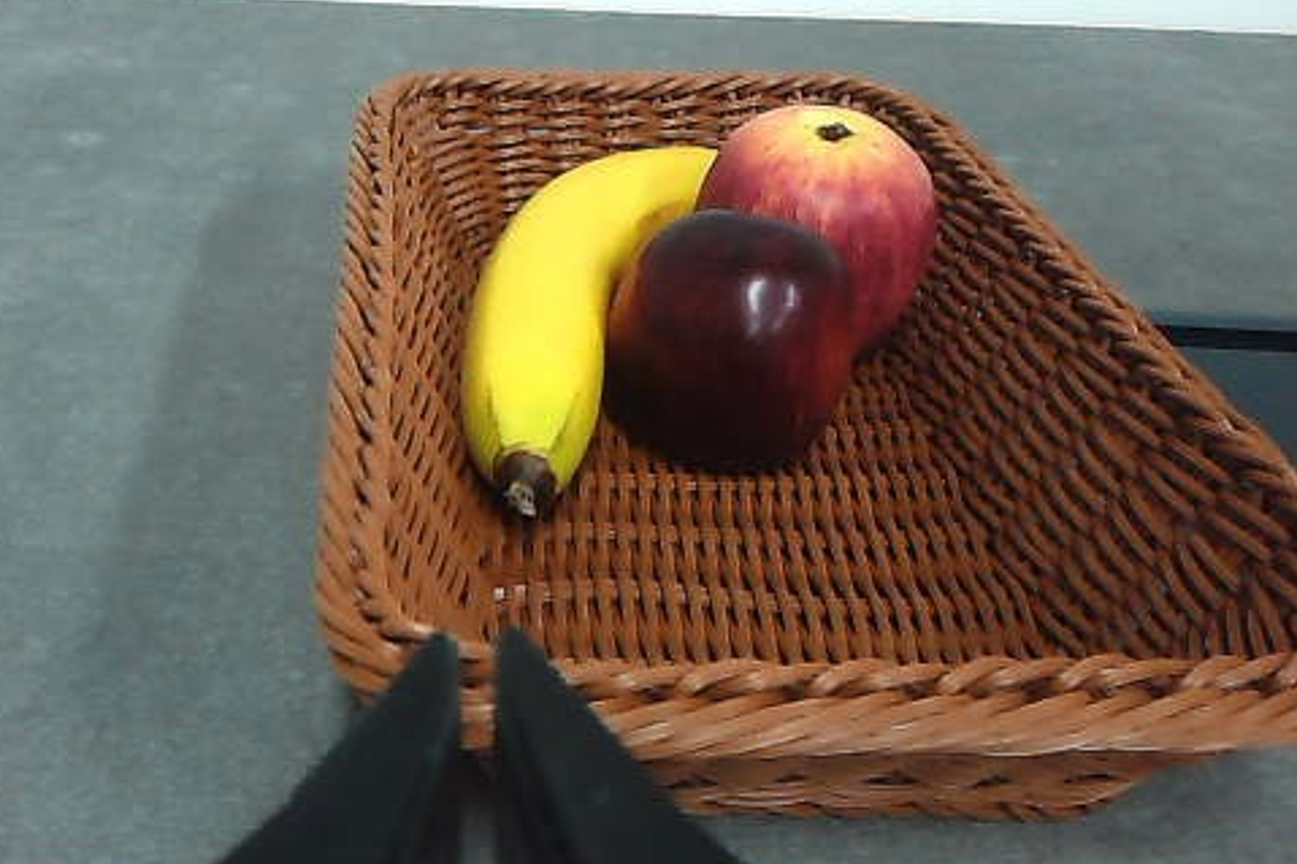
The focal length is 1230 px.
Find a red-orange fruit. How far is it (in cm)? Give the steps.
Position in the image: (838, 196)
Edge pixels: (750, 123), (917, 282)
Size in pixels = sqrt((917 - 750)**2 + (282 - 123)**2) = 231 px
Real size ~ 6.7 cm
Depth = focal length * real size / size in pixels = 1230 * 6.7 / 231 = 35.7 cm
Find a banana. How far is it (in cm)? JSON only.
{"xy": [553, 301], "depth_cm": 32.9}
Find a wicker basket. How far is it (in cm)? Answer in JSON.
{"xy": [1108, 507], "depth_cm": 28.3}
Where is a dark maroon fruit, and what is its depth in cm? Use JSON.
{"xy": [729, 331], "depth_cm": 30.8}
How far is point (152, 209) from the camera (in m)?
0.484
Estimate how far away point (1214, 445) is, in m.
0.261
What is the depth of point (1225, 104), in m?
0.628
